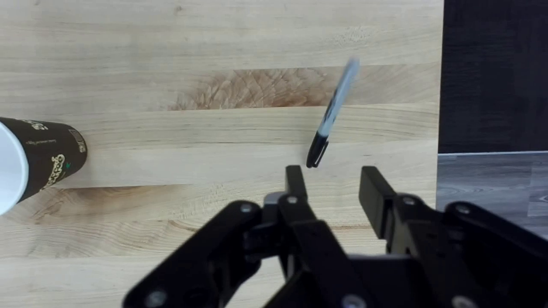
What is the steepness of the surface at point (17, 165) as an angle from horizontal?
Around 4 deg
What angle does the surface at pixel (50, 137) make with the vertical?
Around 9 deg
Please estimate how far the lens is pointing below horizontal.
Around 82 deg
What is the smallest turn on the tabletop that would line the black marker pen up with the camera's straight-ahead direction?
Around 25 deg
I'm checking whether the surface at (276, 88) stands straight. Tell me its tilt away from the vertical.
Around 90 deg
